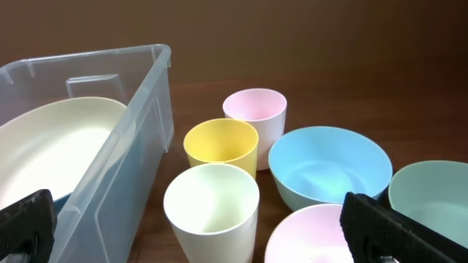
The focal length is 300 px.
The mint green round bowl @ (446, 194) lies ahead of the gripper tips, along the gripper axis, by 15.3 cm.
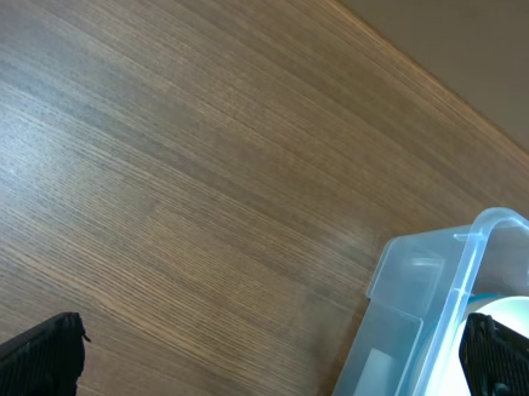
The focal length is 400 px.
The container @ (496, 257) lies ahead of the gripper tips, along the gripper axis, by 20.7 cm.
